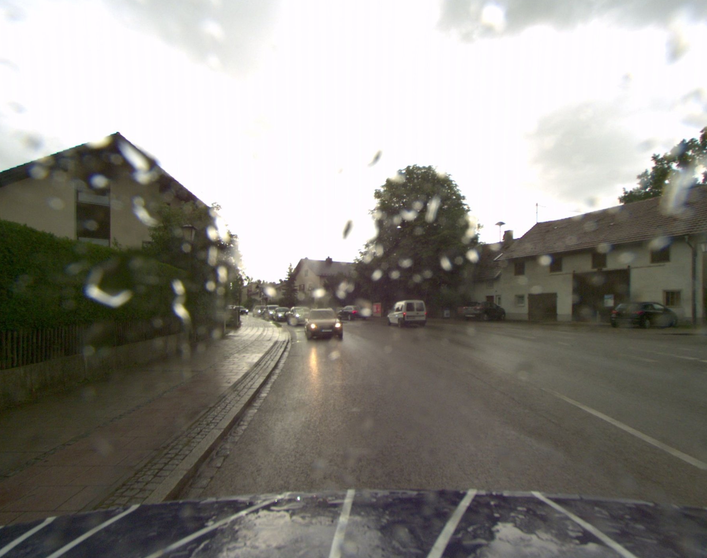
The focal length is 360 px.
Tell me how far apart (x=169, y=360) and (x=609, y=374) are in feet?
36.5

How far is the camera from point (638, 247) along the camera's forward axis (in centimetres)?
2326

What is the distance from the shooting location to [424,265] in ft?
107

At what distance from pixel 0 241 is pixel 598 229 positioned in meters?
32.0

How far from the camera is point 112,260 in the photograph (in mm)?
7933

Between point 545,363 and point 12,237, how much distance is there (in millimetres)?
11249

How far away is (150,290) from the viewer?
370 inches

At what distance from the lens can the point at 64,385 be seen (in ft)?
19.7

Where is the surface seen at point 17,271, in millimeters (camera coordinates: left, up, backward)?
(4948, 101, -5286)

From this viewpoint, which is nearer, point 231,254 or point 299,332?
point 231,254

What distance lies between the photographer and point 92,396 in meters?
5.97

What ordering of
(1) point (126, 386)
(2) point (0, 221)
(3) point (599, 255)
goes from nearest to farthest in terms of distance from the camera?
(1) point (126, 386)
(2) point (0, 221)
(3) point (599, 255)

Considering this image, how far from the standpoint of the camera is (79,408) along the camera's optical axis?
5278 mm

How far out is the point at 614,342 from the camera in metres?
13.2

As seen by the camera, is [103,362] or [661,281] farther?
[661,281]

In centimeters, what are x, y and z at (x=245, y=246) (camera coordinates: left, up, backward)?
(507, 147, -1701)

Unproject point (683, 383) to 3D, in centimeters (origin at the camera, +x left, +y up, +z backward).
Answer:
(-630, -201, -673)

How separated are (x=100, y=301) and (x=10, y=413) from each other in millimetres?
2727

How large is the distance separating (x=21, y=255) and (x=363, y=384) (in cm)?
614

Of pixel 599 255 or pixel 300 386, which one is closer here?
pixel 300 386

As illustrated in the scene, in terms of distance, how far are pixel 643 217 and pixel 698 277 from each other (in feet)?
20.9

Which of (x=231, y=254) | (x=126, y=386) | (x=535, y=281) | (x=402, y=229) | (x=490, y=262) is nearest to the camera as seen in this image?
(x=126, y=386)

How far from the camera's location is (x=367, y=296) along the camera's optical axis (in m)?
43.7
